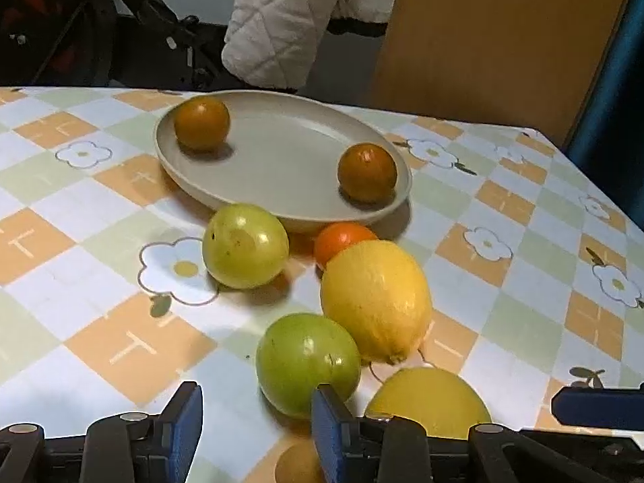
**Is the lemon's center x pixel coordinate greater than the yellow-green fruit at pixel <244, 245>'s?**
Yes

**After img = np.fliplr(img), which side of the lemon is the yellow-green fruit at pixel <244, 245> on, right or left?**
Right

